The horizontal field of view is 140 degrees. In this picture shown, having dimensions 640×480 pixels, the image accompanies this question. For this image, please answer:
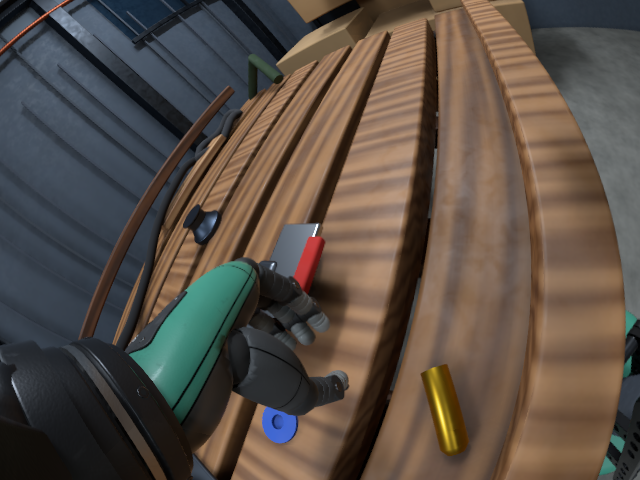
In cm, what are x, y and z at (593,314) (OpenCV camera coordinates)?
(18.9, 5.1, 10.4)

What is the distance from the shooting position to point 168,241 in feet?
2.722

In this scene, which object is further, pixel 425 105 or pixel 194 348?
pixel 425 105

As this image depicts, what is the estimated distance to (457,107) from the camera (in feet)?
1.181

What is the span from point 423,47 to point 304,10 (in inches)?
83.58

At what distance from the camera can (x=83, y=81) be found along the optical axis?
3.528ft

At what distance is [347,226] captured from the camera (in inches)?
14.54

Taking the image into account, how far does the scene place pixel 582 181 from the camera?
0.144 metres

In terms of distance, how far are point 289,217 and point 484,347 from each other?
1.195 ft

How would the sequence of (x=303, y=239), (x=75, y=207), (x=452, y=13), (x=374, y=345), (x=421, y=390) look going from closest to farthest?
1. (x=421, y=390)
2. (x=374, y=345)
3. (x=303, y=239)
4. (x=452, y=13)
5. (x=75, y=207)

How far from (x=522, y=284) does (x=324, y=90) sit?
0.788 metres

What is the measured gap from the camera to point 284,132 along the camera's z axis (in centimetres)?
69.2

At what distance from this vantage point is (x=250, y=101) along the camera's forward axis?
48.88 inches

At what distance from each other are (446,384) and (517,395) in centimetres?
6.6

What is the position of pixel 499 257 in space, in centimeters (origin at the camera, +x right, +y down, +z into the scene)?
(18.3, 1.8, 22.3)

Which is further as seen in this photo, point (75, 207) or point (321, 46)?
point (321, 46)

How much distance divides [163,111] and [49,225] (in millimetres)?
1146

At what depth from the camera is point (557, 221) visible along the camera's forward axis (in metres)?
0.150

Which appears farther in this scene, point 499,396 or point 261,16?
point 261,16

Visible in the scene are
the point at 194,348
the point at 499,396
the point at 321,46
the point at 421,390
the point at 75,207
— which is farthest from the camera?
the point at 321,46

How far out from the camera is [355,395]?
239mm

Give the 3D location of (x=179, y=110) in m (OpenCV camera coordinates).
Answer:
(-1.117, -1.030, 1.703)

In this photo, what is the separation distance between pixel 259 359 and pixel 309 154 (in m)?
0.505
